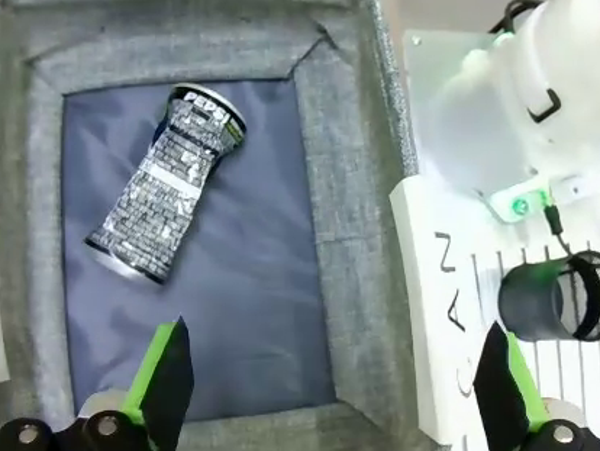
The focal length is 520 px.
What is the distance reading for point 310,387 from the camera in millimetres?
262

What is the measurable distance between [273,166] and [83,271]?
0.382 ft

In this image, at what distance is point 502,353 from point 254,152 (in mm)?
190

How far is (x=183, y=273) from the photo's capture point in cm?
26.3

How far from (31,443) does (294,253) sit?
198 millimetres

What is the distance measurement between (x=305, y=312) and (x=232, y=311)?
0.038 m

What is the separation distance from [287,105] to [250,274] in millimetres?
99

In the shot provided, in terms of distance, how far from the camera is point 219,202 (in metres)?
0.275

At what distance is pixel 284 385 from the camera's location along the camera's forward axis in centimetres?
25.9

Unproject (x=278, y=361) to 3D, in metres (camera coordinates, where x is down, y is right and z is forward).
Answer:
(0.070, -0.011, 0.262)

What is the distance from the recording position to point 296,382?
261 millimetres

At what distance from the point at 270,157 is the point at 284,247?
0.165 ft

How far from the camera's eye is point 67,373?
0.788 ft

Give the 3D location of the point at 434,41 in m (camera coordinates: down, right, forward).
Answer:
(-0.164, 0.119, 0.435)

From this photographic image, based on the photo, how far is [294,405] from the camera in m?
0.258

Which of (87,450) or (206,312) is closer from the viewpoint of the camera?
(87,450)

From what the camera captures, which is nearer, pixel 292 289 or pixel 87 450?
pixel 87 450

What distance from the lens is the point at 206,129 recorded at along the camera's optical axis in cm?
26.8

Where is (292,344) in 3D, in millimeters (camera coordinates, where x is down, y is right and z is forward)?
(61, -4, 265)

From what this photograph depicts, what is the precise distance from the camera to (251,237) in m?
0.274
